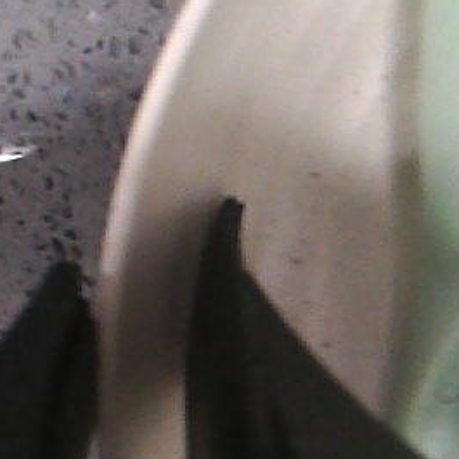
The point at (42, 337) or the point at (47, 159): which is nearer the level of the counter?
the point at (47, 159)
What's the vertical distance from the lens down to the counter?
about 13.4 cm
